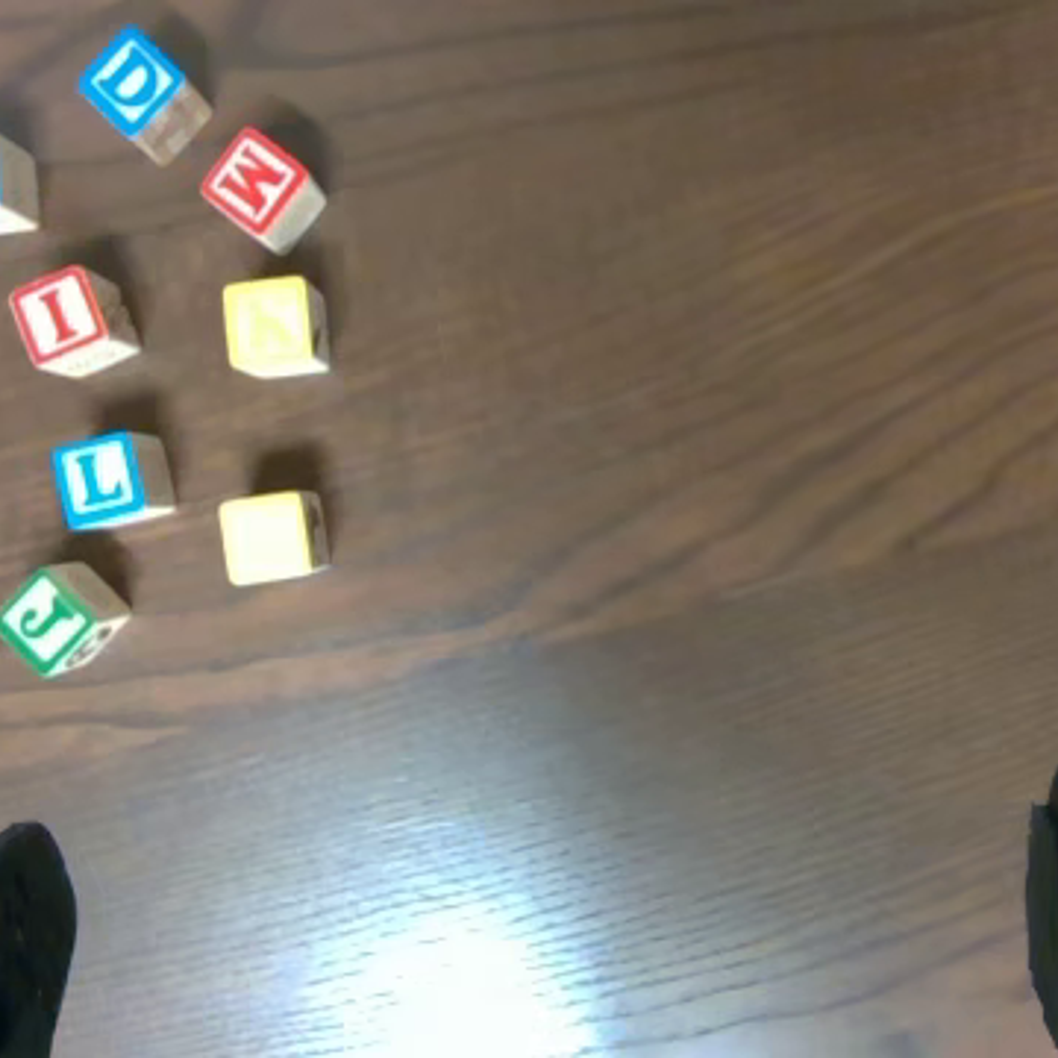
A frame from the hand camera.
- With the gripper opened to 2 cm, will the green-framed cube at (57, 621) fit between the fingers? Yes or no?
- no
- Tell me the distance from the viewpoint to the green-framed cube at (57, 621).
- 0.351 m
